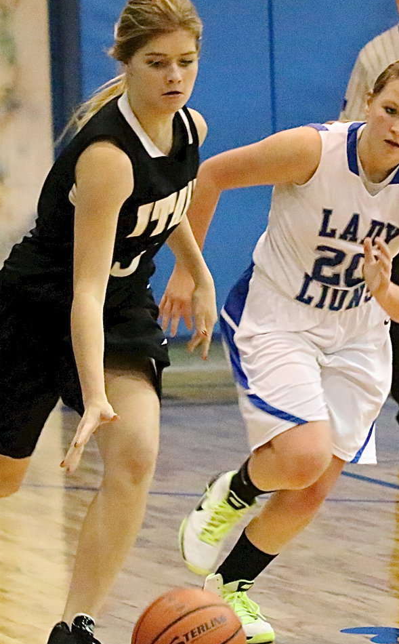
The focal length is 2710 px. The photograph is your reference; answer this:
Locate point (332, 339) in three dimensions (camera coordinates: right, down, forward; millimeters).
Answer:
(352, 46, 7178)

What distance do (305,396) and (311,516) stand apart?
356 mm

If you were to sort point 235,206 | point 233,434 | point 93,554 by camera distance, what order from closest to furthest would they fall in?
1. point 93,554
2. point 233,434
3. point 235,206

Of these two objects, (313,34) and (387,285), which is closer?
(387,285)

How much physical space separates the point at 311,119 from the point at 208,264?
106 centimetres

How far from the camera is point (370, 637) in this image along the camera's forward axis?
6882 millimetres

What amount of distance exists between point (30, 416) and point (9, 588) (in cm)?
195

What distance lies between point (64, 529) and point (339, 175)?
2749mm

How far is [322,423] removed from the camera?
6807 mm

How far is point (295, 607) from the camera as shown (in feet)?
24.5

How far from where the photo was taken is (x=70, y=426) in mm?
13875

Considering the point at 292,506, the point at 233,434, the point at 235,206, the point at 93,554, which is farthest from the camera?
the point at 235,206

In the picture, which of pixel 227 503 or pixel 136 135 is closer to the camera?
pixel 136 135

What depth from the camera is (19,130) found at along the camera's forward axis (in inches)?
628

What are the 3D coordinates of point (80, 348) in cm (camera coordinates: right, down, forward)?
(-24, 5, 540)

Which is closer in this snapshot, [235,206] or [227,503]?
[227,503]

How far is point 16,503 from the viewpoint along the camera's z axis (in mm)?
10413

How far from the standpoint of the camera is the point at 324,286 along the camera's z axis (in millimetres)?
7163

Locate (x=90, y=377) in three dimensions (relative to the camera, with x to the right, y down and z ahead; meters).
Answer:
(-0.21, 0.11, 5.33)

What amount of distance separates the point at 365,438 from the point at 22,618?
1.04 meters

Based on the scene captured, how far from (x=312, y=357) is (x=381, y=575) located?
1236 mm

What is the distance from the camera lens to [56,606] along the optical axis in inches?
296

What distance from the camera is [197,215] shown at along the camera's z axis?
7.26 meters
